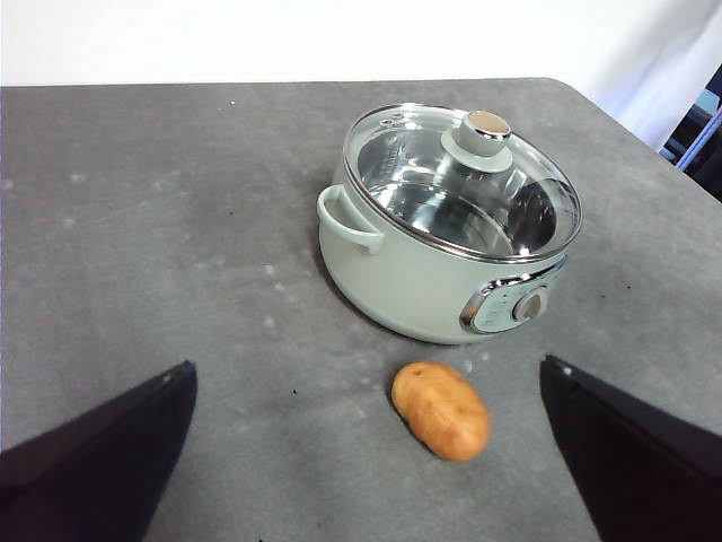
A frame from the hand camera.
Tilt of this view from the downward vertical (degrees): 46
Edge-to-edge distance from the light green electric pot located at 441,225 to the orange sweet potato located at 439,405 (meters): 0.036
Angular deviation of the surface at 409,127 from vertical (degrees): 25
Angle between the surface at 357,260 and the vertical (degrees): 3
